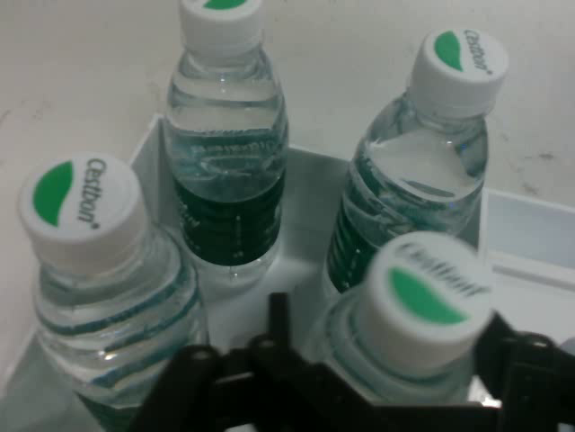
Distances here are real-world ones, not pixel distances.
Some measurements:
> how far the spot at pixel x=287, y=58 from the spot at pixel x=233, y=256
roughly 240 millimetres
> I wonder if the spot at pixel x=122, y=394 is further away from the camera than the spot at pixel x=298, y=37.
no
> Estimate the distance from the camera to the spot at pixel x=119, y=141.
roughly 413 millimetres
